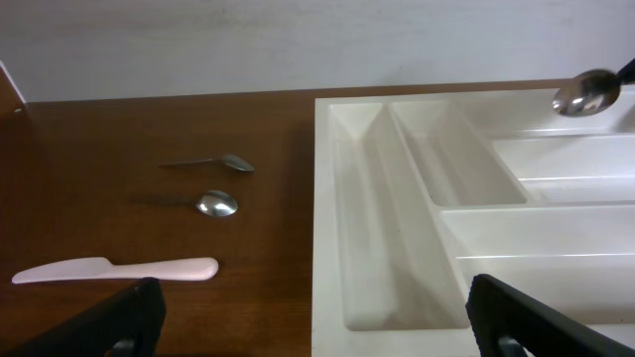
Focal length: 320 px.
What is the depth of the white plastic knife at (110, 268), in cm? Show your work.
Actual span: about 17.5 cm
Endpoints: (23, 270), (217, 267)
Apparent span = sqrt((217 - 23)^2 + (270 - 267)^2) = 194 px
Distance from the camera = focal length * actual span / apparent span = 320 * 17.5 / 194 = 28.9 cm
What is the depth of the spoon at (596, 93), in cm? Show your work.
Actual span: about 4.5 cm
Endpoints: (590, 70), (601, 111)
Apparent span = sqrt((601 - 590)^2 + (111 - 70)^2) = 42 px
Distance from the camera = focal length * actual span / apparent span = 320 * 4.5 / 42 = 34.3 cm
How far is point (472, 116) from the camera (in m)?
0.418
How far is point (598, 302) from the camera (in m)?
0.235
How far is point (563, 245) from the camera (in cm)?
26.3
